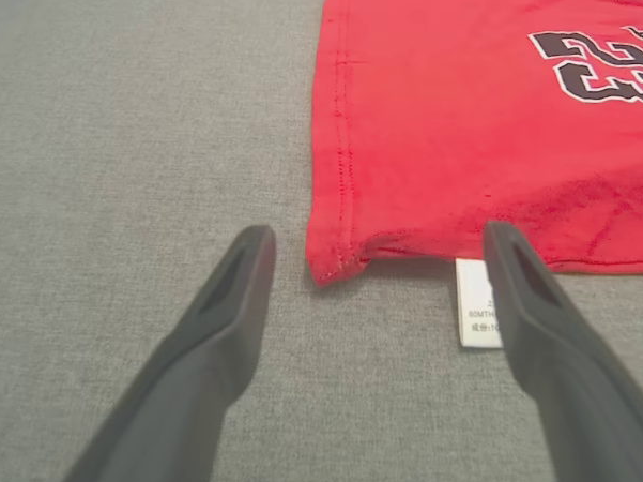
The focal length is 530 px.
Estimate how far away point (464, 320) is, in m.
0.187
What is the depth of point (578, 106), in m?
0.294
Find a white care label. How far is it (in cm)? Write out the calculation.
Position in the image: (480, 336)
Edges: (473, 259), (481, 347)
Size in the image = √((481 − 473)² + (347 − 259)²) = 88 px
True size ≈ 3.1 cm
Distance from the camera = focal length × true size ÷ size in the image = 530 × 3.1 ÷ 88 = 18.7 cm
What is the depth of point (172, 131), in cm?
25.9
